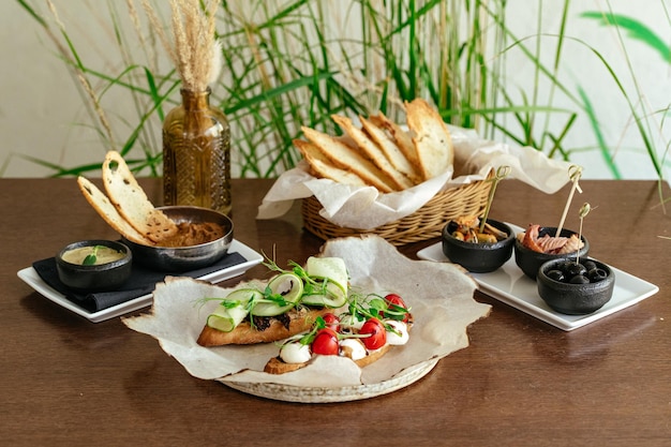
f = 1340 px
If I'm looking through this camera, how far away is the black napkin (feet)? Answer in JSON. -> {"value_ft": 4.8}
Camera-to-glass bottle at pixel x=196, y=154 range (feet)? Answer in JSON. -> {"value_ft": 5.6}
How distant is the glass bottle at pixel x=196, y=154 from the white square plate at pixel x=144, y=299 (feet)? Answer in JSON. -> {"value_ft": 1.0}
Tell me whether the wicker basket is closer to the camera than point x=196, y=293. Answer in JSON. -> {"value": false}
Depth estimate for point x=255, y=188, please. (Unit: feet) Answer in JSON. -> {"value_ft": 6.2}
